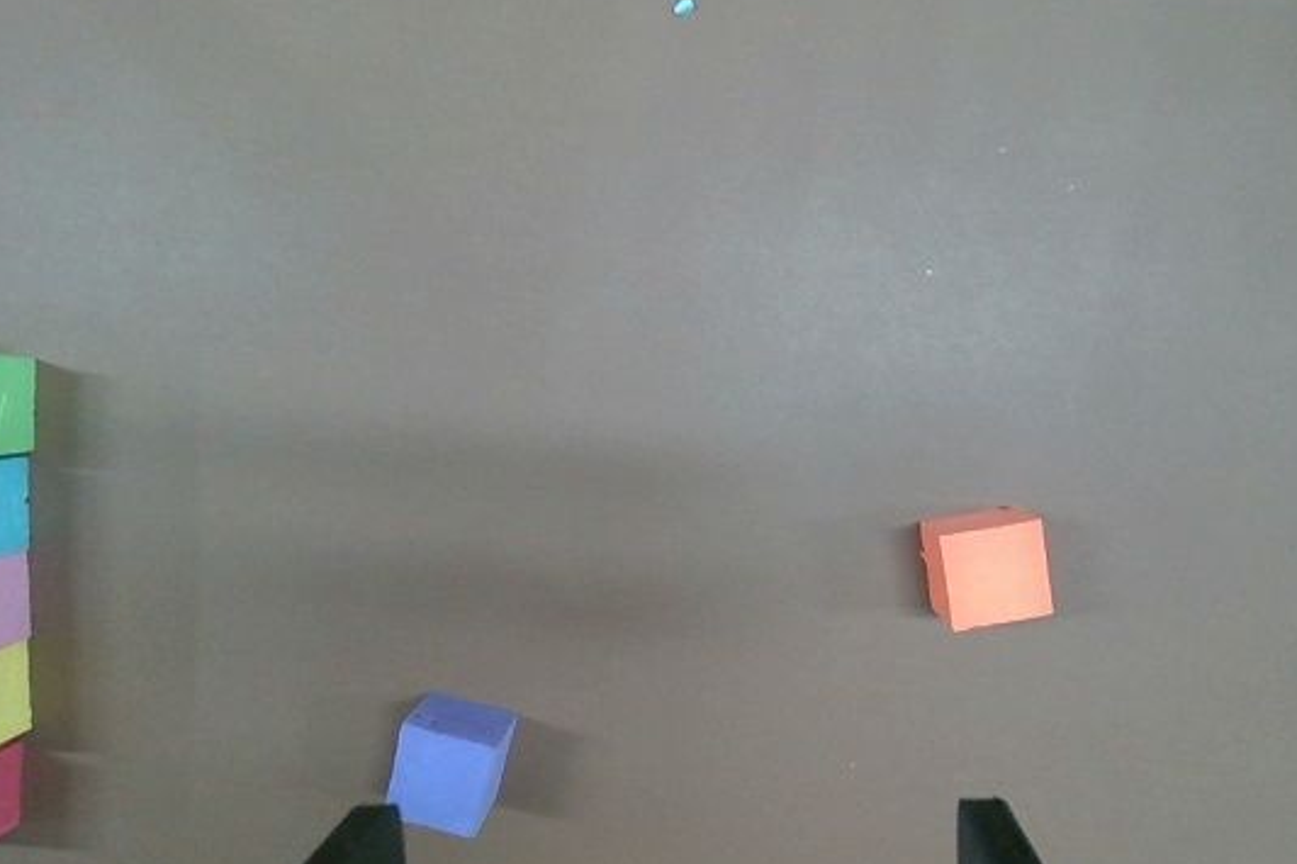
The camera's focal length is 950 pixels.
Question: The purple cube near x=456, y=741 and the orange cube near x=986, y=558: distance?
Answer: 33.6 cm

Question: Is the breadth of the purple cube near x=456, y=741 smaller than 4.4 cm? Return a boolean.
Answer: False

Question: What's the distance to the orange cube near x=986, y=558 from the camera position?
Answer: 55.2 cm

